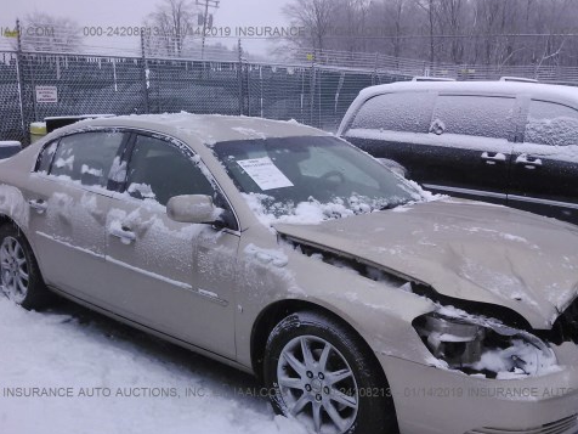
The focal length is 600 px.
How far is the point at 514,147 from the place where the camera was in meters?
5.94

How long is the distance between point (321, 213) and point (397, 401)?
1.12 metres

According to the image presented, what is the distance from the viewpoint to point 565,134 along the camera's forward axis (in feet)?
18.9

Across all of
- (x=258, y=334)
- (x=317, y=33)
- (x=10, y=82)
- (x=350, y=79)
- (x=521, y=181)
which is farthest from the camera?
(x=317, y=33)

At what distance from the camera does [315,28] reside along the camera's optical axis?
49.4 meters

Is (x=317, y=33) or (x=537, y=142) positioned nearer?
(x=537, y=142)

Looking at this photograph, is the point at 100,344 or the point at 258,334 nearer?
the point at 258,334

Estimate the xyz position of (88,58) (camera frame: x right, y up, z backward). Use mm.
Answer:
(-3495, 2741, -10739)

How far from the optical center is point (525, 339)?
2397 mm

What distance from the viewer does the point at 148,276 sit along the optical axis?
334cm

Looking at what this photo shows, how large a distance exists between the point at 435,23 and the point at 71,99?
1718 inches

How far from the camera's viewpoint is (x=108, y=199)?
3672mm

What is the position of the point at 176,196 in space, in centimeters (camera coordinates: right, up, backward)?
(-57, 10, -310)

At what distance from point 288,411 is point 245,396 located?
469 mm

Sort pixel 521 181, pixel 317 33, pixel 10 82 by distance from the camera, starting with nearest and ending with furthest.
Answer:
pixel 521 181, pixel 10 82, pixel 317 33

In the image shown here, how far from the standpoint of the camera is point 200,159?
3295mm

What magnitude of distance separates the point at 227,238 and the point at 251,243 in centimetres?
16

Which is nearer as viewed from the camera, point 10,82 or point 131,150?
point 131,150

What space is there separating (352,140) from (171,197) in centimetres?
413

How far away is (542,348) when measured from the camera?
239cm

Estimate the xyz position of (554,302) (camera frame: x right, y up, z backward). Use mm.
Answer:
(1099, -352, -2450)

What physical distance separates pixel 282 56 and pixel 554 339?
20.1m

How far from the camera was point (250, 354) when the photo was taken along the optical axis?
2948mm
